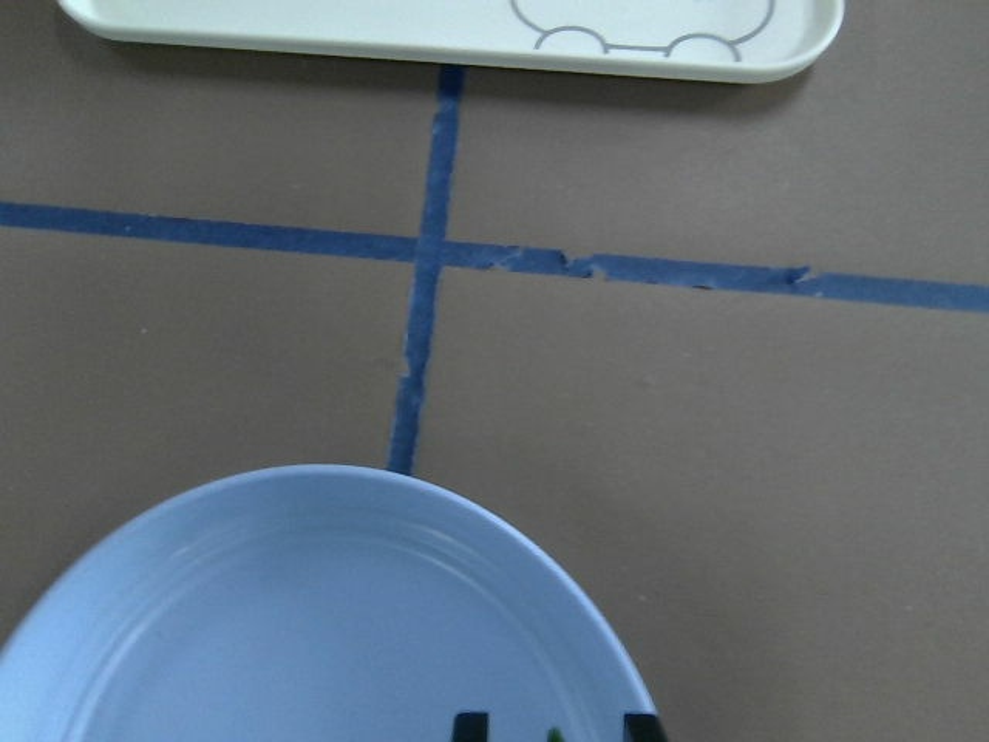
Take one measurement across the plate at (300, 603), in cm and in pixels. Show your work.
True span ≈ 16.0 cm
Opposite edges: (39, 603), (591, 603)
Apparent span = 591 - 39 = 552 px
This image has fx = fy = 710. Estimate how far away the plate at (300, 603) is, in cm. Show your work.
Depth = focal length * true span / apparent span = 710 * 16.0 / 552 = 20.6 cm
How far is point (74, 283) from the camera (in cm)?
26.2
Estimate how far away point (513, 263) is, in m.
0.26
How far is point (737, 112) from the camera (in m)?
0.27
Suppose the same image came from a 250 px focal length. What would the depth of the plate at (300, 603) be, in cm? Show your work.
Depth = focal length * true span / apparent span = 250 * 16.0 / 552 = 7.2 cm
